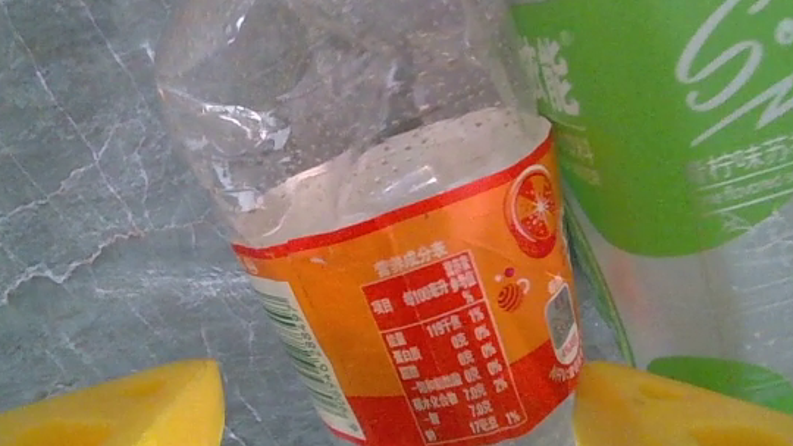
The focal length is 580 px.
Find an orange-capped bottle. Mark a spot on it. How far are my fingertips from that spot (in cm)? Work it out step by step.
Where the fingertips would meet: pixel (400, 387), depth ≈ 9.3 cm
Orange-capped bottle: pixel (357, 125), depth ≈ 8.5 cm
Forward = object depth - fingertip depth = 8.5 - 9.3 = -0.8 cm
Right of the fingertips ≈ -0.6 cm
Down from the fingertips ≈ -4.2 cm
Straight-line distance = √(forward² + right² + down²) = √((-0.8)² + (-0.6)² + (-4.2)²) = 4.3 cm
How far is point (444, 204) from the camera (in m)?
0.08
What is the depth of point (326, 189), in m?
0.09
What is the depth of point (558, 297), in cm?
9.2
